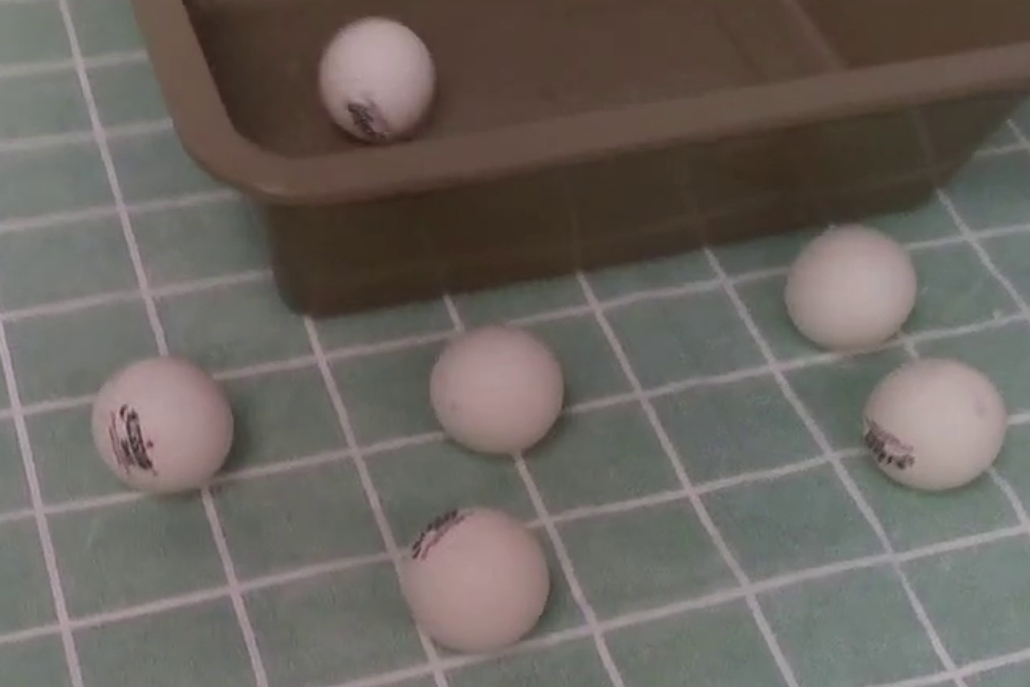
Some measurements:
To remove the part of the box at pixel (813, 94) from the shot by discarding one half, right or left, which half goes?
right
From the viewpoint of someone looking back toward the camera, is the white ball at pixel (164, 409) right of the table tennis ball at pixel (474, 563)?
yes
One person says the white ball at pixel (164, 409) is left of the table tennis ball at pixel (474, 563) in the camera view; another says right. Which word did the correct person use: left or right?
left
